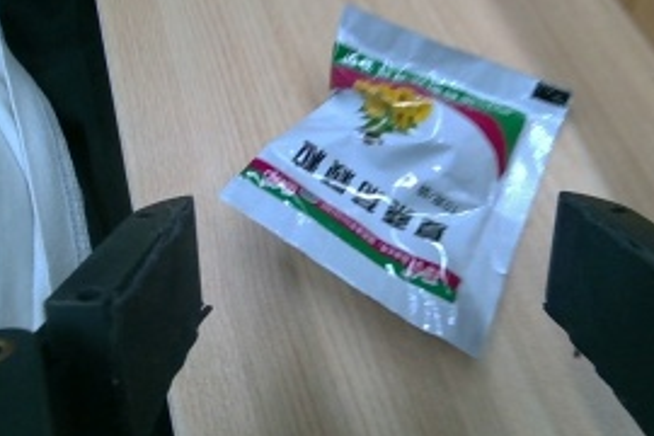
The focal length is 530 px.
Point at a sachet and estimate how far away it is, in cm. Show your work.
Position in the image: (400, 180)
Endpoints: (291, 131), (522, 224)
Span in pixels = √((522 - 291)² + (224 - 131)²) = 249 px
True span ≈ 6.6 cm
Distance = focal length × true span / span in pixels = 530 × 6.6 / 249 = 14.0 cm
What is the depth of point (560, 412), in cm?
11.8
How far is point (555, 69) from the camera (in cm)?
16.1
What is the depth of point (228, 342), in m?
0.131
